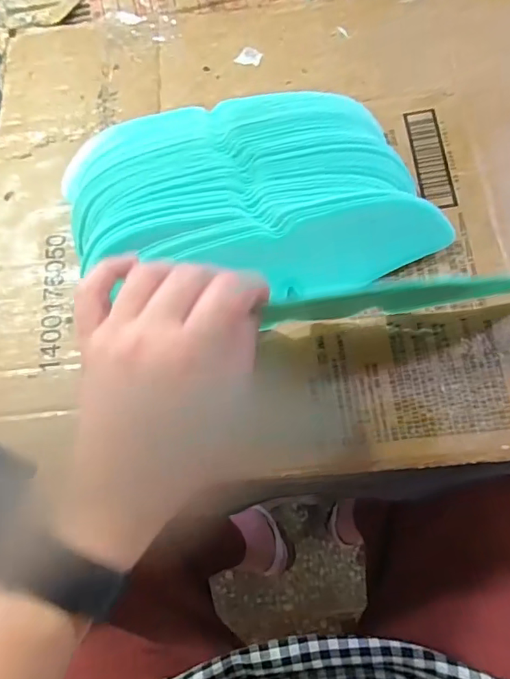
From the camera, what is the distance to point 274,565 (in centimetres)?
79.5

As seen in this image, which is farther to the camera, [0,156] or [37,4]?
[37,4]

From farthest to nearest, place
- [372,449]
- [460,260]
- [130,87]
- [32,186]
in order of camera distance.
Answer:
[130,87] → [32,186] → [460,260] → [372,449]

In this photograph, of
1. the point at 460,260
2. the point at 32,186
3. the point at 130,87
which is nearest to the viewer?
the point at 460,260

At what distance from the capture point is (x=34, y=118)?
41.4 cm

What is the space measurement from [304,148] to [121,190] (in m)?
0.13

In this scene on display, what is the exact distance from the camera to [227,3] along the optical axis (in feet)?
1.48

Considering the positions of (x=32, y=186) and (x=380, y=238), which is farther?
(x=32, y=186)

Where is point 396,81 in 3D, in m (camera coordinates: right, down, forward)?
(0.117, -0.213, 0.399)

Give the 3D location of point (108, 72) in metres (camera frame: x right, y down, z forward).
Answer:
(-0.129, -0.236, 0.426)

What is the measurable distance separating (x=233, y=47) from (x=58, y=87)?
0.16 meters

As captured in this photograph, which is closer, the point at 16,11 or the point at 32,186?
the point at 32,186

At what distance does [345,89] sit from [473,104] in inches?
4.02

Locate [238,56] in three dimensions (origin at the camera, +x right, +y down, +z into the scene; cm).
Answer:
(-1.5, -24.8, 42.3)

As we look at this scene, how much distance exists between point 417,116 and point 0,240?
33.7cm

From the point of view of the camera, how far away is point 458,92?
15.13 inches

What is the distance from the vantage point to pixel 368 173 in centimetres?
33.1

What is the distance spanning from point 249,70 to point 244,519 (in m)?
0.63

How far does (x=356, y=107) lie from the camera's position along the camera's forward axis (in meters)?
0.36

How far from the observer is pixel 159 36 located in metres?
0.44

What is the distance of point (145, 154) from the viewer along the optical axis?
0.35 meters

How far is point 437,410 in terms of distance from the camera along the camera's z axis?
312mm

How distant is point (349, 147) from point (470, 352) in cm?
16.3
